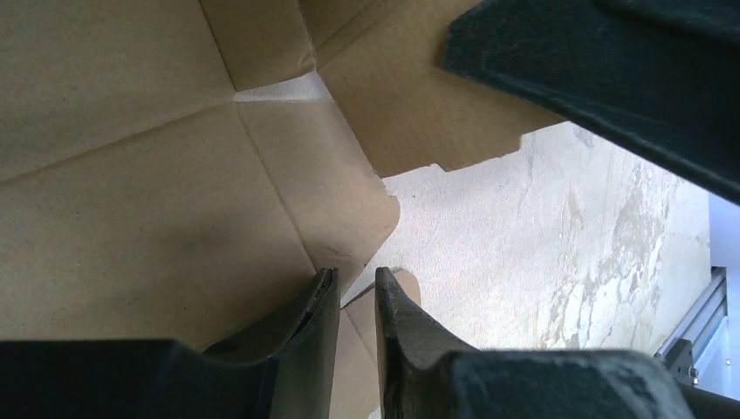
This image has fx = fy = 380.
which one closer to camera, the spot at pixel (x=468, y=96) or the spot at pixel (x=411, y=216)?
The spot at pixel (x=468, y=96)
Tell me the distance from the camera to the box seen at (x=132, y=219). Measure in cm.
11.2 cm
Measure how far the spot at pixel (x=411, y=216) and the spot at pixel (x=448, y=160) are from each other. Measure in cm.
6.5 cm
Out of the spot at pixel (x=452, y=201) and the spot at pixel (x=224, y=206), which one is the farther away?
The spot at pixel (x=452, y=201)
Find the depth of the spot at pixel (x=518, y=165). Measure in cm.
23.6 cm
What distance is the spot at pixel (x=448, y=160) from the camera at? Measure in cm.
11.9 cm
Roughly how far is the box seen at (x=132, y=219) from the spot at pixel (x=196, y=217) in the actual scene? Measure in cm.
1.8 cm
Compute the depth of the spot at pixel (x=196, y=217) in camera coordinates. Measure in cm.
12.2 cm
